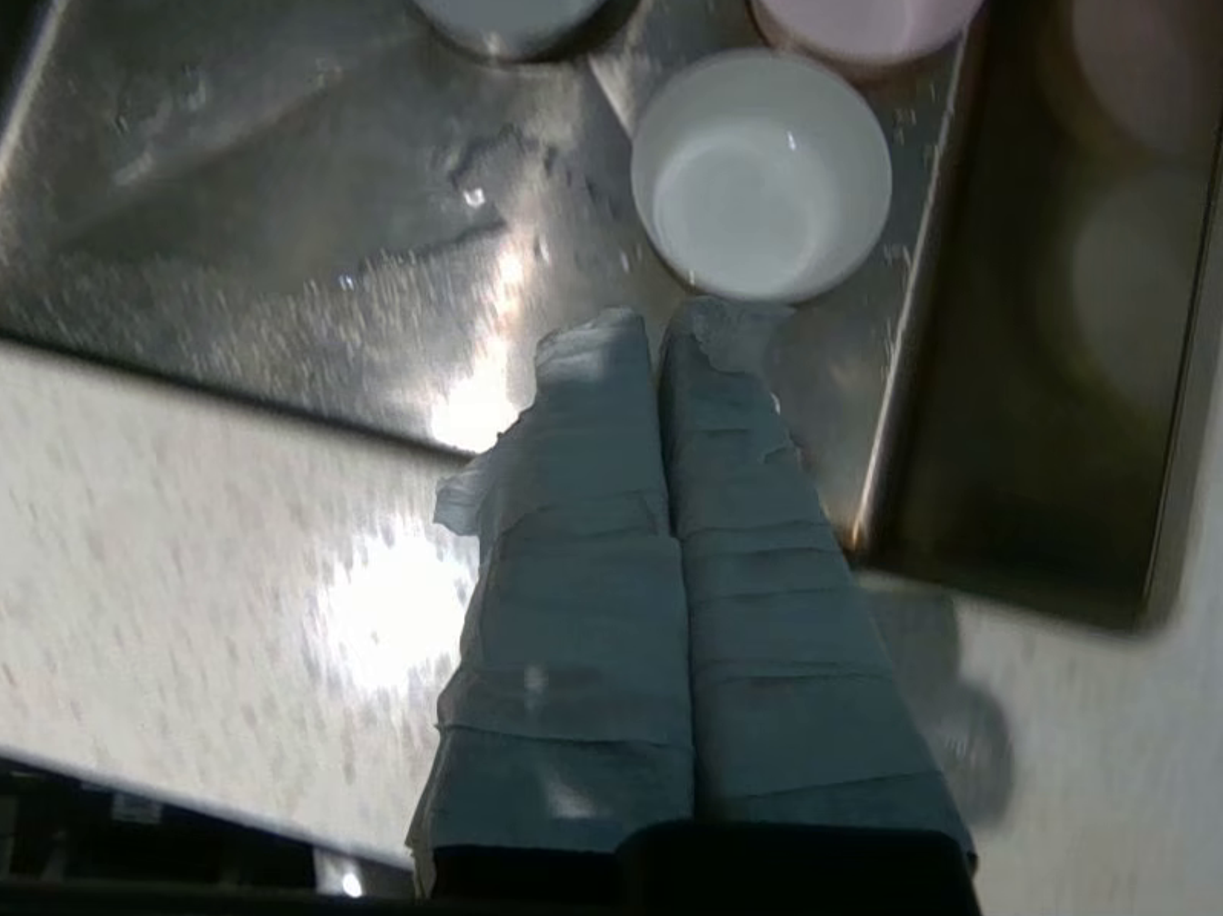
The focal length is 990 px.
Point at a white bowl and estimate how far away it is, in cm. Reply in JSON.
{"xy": [760, 172], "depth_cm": 50.6}
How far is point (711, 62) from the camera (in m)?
0.484
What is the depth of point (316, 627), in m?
0.251
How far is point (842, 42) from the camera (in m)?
0.513
